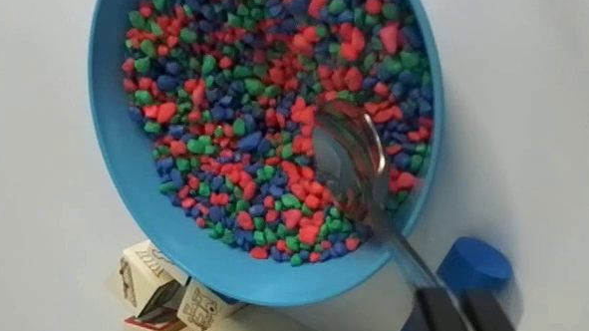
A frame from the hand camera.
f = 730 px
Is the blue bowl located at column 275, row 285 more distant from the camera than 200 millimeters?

yes

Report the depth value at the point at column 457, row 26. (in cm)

around 32.7 centimeters

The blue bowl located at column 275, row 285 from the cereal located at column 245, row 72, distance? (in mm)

around 102 millimeters

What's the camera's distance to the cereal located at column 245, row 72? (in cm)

around 35.6 centimeters

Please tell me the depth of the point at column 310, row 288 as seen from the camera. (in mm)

around 327 millimeters

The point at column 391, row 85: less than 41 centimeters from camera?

yes

